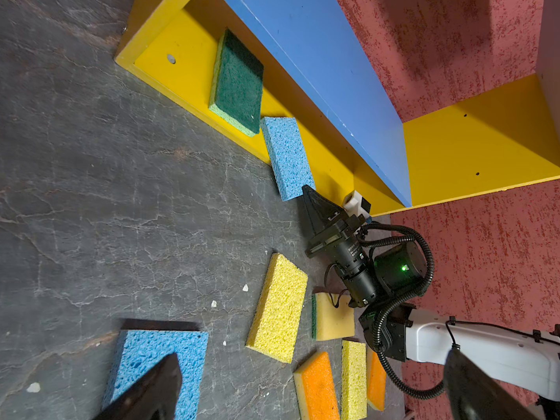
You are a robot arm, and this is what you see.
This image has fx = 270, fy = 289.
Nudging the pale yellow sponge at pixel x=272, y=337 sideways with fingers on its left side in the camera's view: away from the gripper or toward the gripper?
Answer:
toward the gripper
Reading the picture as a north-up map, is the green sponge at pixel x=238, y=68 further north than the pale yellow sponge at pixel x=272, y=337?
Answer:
yes
